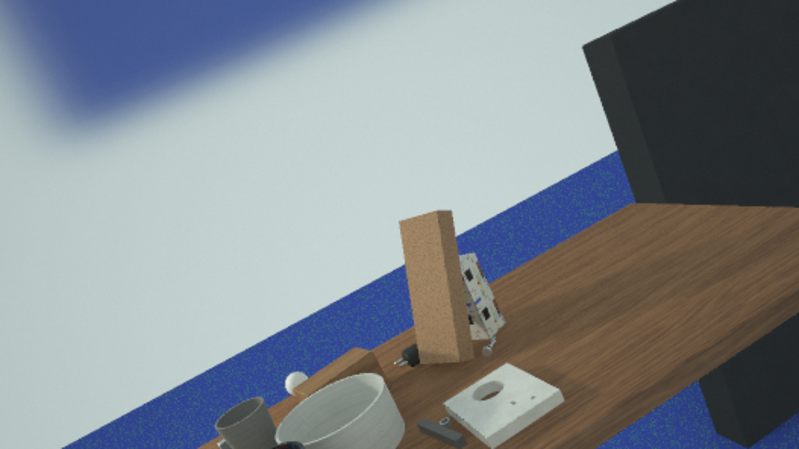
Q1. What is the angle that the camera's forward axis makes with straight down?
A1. 80 deg

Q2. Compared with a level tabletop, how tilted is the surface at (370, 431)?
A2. 89 deg

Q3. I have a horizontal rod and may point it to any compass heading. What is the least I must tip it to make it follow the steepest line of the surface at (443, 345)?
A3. 66 deg

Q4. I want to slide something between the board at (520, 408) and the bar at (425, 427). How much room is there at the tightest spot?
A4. 1.3 cm

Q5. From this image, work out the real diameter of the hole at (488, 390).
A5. 4.2 cm

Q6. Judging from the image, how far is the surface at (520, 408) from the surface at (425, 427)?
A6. 12.6 cm

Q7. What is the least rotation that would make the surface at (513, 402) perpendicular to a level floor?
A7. 90 deg

